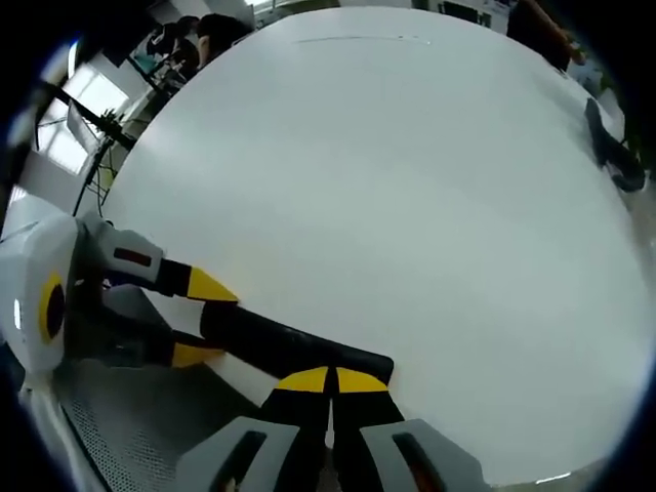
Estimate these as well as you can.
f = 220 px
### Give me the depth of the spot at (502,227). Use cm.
From the lens, the spot at (502,227) is about 12.7 cm away.

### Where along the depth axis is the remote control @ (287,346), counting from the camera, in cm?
The remote control @ (287,346) has a depth from the camera of 13.8 cm.

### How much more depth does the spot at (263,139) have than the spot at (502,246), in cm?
The extra depth of the spot at (263,139) over the spot at (502,246) is 7.9 cm.

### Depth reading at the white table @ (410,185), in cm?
The white table @ (410,185) sits 15.2 cm from the camera.

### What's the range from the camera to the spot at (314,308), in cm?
Seen from the camera, the spot at (314,308) lies at a depth of 14.9 cm.

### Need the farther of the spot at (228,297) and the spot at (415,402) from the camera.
Of the pair the spot at (228,297) and the spot at (415,402), the one farther out is the spot at (228,297).

